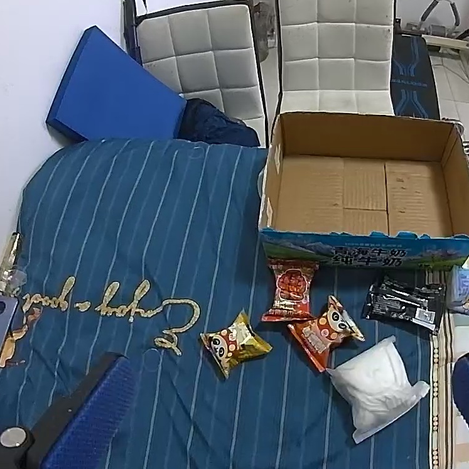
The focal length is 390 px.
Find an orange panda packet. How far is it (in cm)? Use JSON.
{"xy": [328, 330], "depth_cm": 48.5}
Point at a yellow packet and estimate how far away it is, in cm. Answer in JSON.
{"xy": [234, 345], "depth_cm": 48.1}
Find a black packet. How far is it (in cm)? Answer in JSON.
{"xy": [405, 304], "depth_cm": 52.3}
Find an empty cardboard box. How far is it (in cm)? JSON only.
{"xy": [364, 190], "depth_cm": 63.9}
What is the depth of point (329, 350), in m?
0.494
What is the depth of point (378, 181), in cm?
64.6
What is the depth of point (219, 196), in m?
0.645
